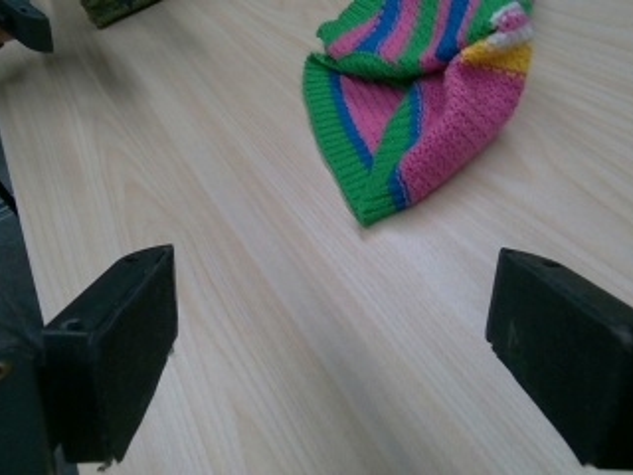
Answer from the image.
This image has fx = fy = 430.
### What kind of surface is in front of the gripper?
It is a pale tabletop with a light wood grain.

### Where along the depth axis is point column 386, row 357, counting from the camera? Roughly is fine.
About 0.17 m.

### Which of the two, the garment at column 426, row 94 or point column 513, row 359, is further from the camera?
The garment at column 426, row 94.

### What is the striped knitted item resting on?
The light wood-grain table

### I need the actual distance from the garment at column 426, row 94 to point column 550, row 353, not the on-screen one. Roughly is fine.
About 0.18 m.

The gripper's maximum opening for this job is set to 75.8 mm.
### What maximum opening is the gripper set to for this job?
The maximum opening is set to 75.8 mm.

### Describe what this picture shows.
A colourful knitted item with green, pink, blue and yellow areas lies crumpled on a light wooden surface, with two dark gripper jaws at the sides and part of a dark greenish object at the top left edge.

